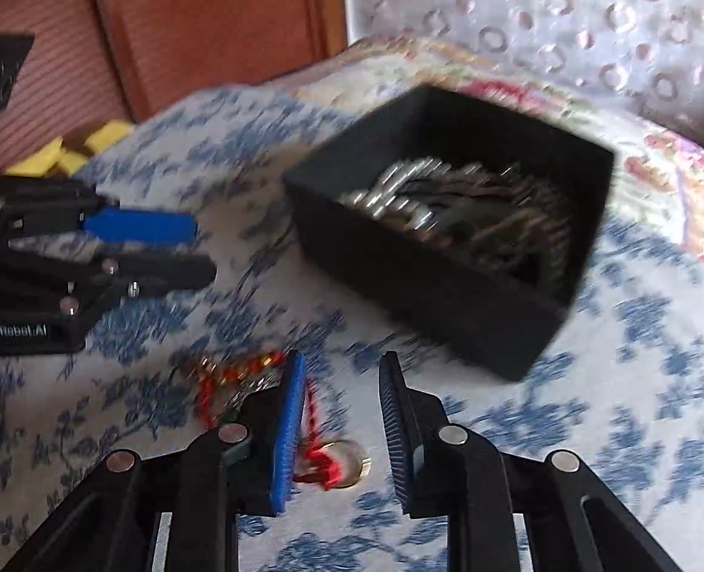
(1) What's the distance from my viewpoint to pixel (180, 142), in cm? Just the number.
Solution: 30
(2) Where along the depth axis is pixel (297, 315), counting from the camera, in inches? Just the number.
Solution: 7
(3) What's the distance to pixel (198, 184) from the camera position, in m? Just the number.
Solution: 0.25
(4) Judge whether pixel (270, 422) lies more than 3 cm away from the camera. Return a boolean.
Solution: true
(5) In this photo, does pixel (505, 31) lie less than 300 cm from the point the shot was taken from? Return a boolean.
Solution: true
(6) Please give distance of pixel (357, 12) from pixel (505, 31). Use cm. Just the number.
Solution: 91
